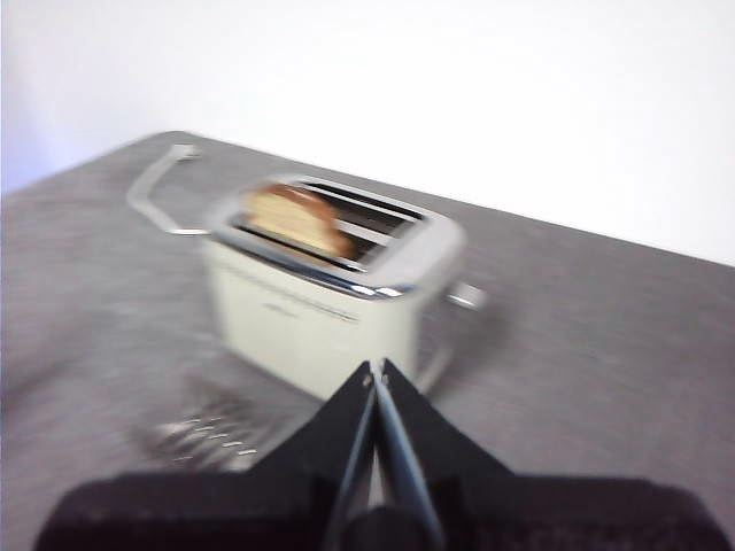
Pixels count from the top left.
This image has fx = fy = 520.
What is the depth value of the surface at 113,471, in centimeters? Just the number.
48.8
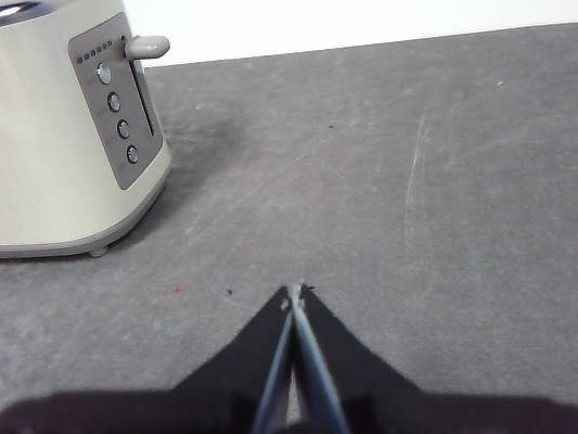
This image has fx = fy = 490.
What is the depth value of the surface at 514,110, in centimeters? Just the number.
47.6
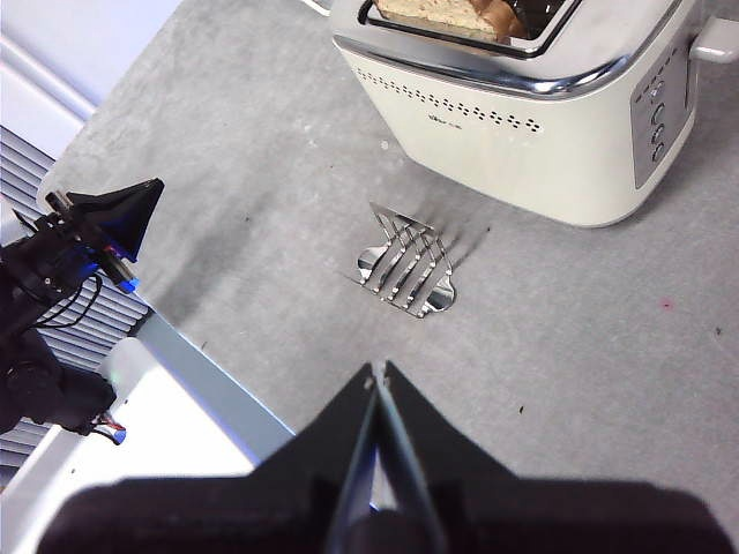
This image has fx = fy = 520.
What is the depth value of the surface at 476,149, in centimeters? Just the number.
39.9
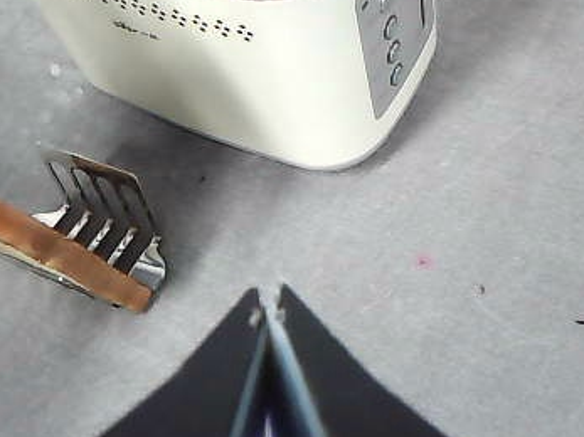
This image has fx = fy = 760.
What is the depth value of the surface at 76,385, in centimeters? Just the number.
45.9
